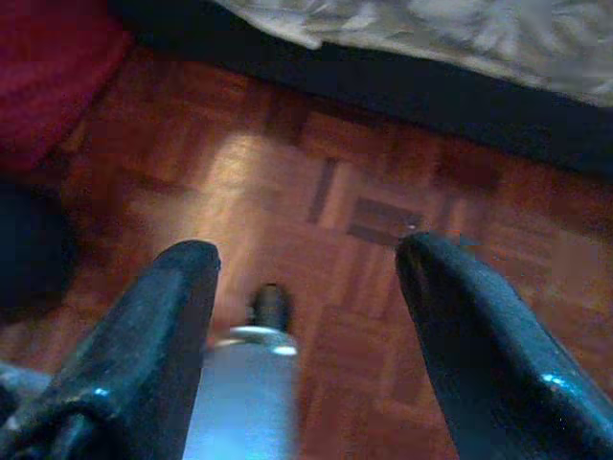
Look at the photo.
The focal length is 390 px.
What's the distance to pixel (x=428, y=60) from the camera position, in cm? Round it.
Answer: Roughly 53 centimeters.
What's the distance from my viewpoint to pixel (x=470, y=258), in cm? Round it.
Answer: 8 centimeters from the camera.
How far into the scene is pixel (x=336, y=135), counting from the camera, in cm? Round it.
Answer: I'd say 70 centimeters.
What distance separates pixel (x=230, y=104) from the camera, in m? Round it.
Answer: 0.71 meters or so.
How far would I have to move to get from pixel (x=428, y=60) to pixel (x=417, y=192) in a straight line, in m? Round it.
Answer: The distance is about 0.24 meters.
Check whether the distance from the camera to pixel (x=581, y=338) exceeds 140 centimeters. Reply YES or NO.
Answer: NO.
